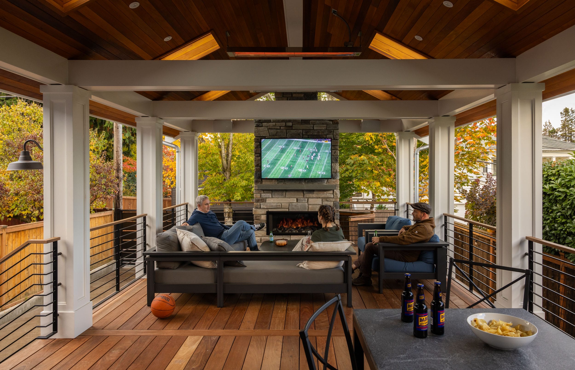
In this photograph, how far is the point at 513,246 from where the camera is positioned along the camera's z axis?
339cm

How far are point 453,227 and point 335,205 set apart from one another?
2.41 metres

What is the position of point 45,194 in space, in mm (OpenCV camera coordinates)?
(-2257, 87, 3297)

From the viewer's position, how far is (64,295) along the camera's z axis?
332 cm

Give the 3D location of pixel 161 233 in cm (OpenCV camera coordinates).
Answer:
(-140, 54, 392)

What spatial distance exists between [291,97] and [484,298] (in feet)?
18.4

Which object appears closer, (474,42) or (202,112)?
(474,42)

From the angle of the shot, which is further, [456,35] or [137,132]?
[137,132]

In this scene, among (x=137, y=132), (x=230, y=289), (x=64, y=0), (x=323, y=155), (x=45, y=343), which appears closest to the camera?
(x=64, y=0)

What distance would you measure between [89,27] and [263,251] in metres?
2.68

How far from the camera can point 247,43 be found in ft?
15.0

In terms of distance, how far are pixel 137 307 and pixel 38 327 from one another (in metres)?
1.03

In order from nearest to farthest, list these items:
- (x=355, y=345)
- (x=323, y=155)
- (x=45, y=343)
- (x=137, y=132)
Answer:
(x=355, y=345) → (x=45, y=343) → (x=137, y=132) → (x=323, y=155)

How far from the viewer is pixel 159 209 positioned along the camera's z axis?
556 cm

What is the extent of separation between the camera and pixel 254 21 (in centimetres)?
405

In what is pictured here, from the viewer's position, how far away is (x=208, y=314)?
12.2 ft

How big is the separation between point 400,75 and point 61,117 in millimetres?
3268

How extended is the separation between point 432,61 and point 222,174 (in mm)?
8764

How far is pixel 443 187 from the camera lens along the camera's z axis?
18.0 feet

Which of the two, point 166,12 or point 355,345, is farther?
point 166,12

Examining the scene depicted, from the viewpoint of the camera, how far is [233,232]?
206 inches

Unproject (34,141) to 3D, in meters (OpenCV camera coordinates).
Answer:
(-2.49, -0.43, 3.48)

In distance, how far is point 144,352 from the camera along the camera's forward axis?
292cm
